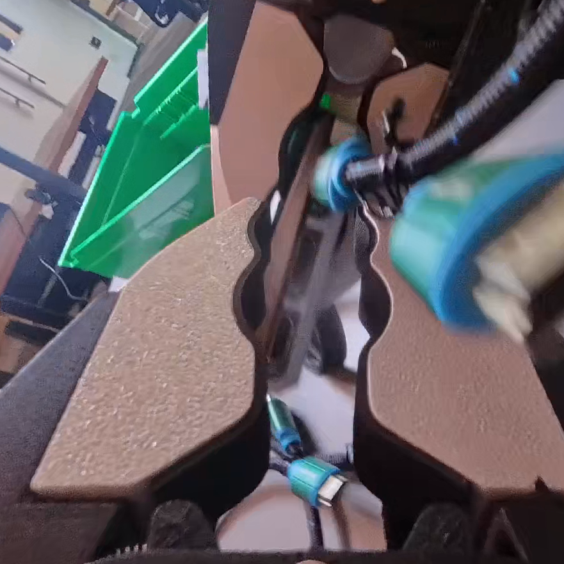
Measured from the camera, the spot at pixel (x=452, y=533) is 5.9 cm away.
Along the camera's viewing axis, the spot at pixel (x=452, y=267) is 7.0 cm out.
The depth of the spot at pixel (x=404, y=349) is 8.3 cm.
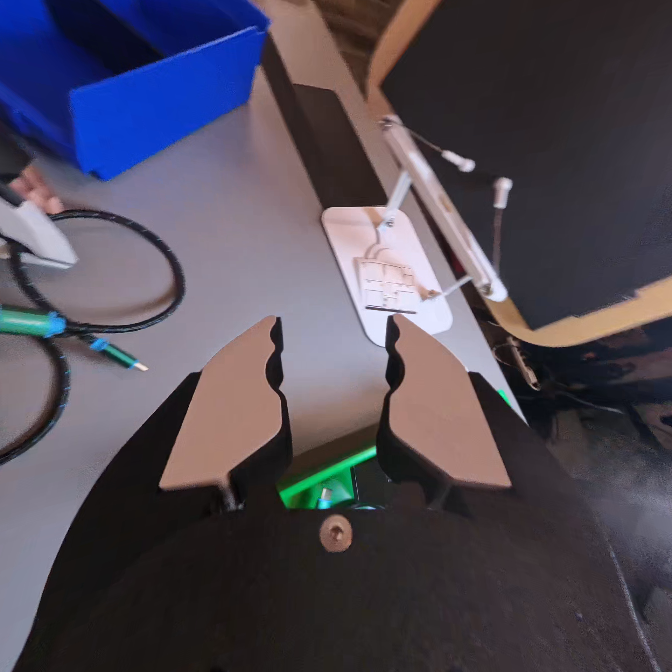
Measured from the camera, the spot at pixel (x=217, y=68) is 33.1 cm away.
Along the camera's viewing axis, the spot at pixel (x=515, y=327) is 27.0 cm out.
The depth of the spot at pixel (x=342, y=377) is 34.9 cm.
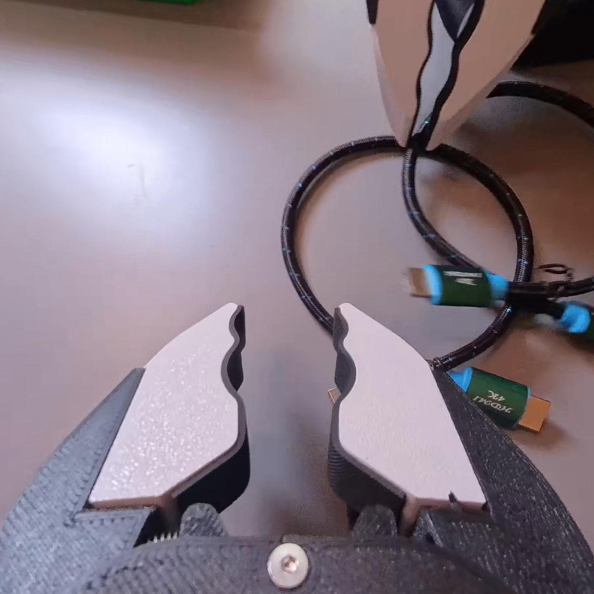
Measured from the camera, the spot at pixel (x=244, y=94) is 23.3 cm away.
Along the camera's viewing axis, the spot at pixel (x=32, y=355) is 17.3 cm out.
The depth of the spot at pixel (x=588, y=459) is 14.5 cm.
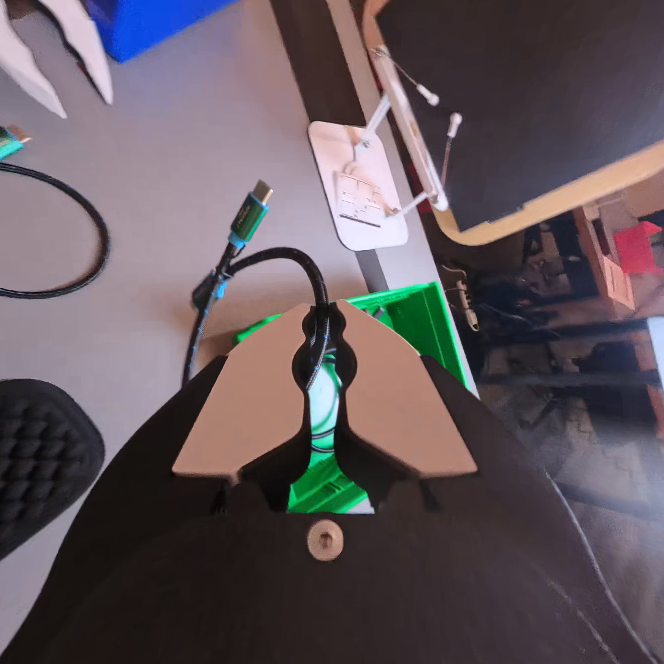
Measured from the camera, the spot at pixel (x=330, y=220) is 49.3 cm away.
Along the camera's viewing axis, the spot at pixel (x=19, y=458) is 25.3 cm out.
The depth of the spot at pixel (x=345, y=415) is 7.7 cm.
